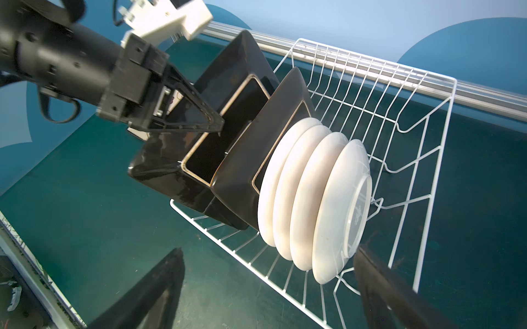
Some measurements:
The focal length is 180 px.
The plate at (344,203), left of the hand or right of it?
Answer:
Relative to the end effector, the plate at (344,203) falls on the right.
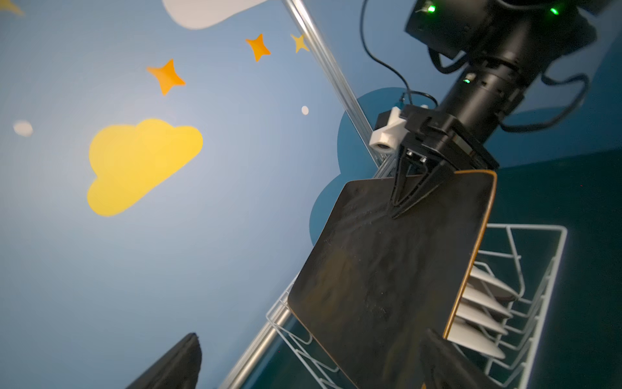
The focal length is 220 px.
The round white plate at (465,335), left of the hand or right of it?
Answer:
Relative to the end effector, the round white plate at (465,335) falls on the right.
